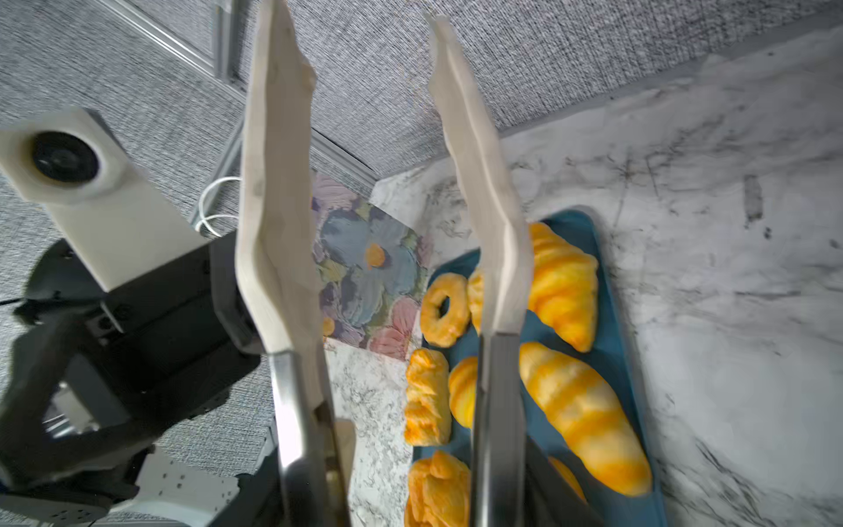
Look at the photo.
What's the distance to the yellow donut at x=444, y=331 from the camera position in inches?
About 16.1 in
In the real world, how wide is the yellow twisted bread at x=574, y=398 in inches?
About 2.1 in
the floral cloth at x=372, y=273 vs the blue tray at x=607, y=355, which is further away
The floral cloth
